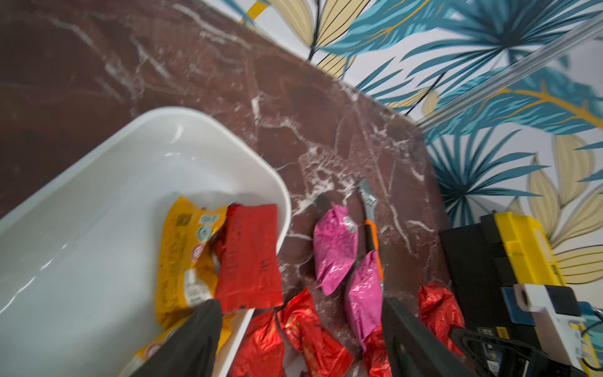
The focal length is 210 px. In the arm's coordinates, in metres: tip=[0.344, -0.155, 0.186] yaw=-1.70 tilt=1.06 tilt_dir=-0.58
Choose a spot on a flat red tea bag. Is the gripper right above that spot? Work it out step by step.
Flat red tea bag: pixel (250, 254)
Spot straight below the gripper: (225, 301)
Gap right in the image ≈ 0.019 m
Gap up in the image ≈ 0.036 m
Image right, in the arm's axes = (cos(yaw), sin(yaw)) = (cos(-1.70), sin(-1.70)) = (-0.129, -0.992)
Image up, in the arm's axes = (-sin(yaw), cos(yaw)) = (0.992, -0.129)
Move = gap right · image right + gap up · image up = 0.019 · (-0.129, -0.992) + 0.036 · (0.992, -0.129) = (0.033, -0.023) m
Goal = tip + move = (0.344, -0.155) + (0.033, -0.023) = (0.377, -0.178) m
Length of the move = √(0.033² + (-0.023)²) = 0.040 m
Lined up (within 0.02 m)? 0.040 ≥ 0.02, so no
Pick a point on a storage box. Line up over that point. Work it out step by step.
Storage box: pixel (130, 169)
Spot straight below the gripper: (225, 301)
Gap right in the image ≈ -0.089 m
Gap up in the image ≈ 0.108 m
Image right, in the arm's axes = (cos(yaw), sin(yaw)) = (cos(-1.70), sin(-1.70)) = (-0.129, -0.992)
Image up, in the arm's axes = (-sin(yaw), cos(yaw)) = (0.992, -0.129)
Move = gap right · image right + gap up · image up = -0.089 · (-0.129, -0.992) + 0.108 · (0.992, -0.129) = (0.119, 0.074) m
Goal = tip + move = (0.344, -0.155) + (0.119, 0.074) = (0.463, -0.081) m
Length of the move = √(0.119² + 0.074²) = 0.140 m
Already lined up (within 0.02 m)? 0.140 ≥ 0.02, so no
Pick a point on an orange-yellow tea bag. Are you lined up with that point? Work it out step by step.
Orange-yellow tea bag: pixel (179, 254)
Spot straight below the gripper: (225, 301)
Gap right in the image ≈ -0.035 m
Gap up in the image ≈ 0.035 m
Image right, in the arm's axes = (cos(yaw), sin(yaw)) = (cos(-1.70), sin(-1.70)) = (-0.129, -0.992)
Image up, in the arm's axes = (-sin(yaw), cos(yaw)) = (0.992, -0.129)
Move = gap right · image right + gap up · image up = -0.035 · (-0.129, -0.992) + 0.035 · (0.992, -0.129) = (0.039, 0.030) m
Goal = tip + move = (0.344, -0.155) + (0.039, 0.030) = (0.383, -0.125) m
Length of the move = √(0.039² + 0.030²) = 0.049 m
Lined up (within 0.02 m)? 0.049 ≥ 0.02, so no
